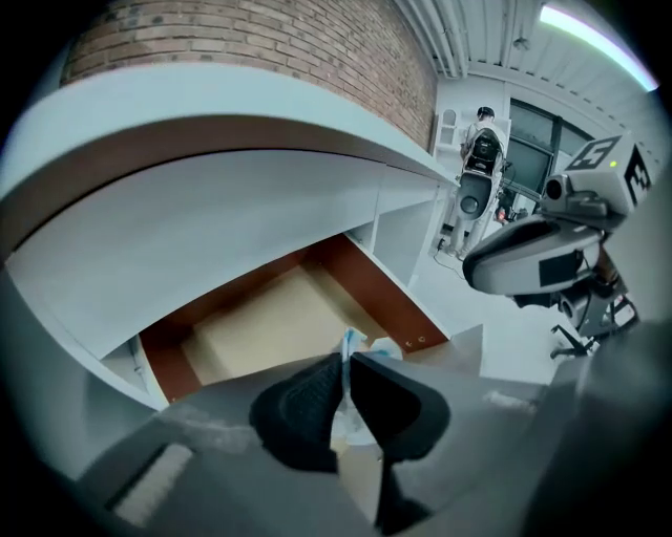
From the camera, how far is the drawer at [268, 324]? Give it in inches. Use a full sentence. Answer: Along the camera's viewing axis, the drawer at [268, 324] is 8.3 inches out.
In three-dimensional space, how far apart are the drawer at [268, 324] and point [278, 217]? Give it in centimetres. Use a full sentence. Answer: The actual distance between the drawer at [268, 324] and point [278, 217] is close to 17.2 centimetres.
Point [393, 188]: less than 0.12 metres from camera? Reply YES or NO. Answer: NO.
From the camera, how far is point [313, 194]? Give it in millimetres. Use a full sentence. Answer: Along the camera's viewing axis, point [313, 194] is 113 millimetres out.
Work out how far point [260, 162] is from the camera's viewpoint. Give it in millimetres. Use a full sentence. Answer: From the lens, point [260, 162] is about 71 millimetres away.
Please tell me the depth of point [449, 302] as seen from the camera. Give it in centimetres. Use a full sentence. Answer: The depth of point [449, 302] is 100.7 centimetres.
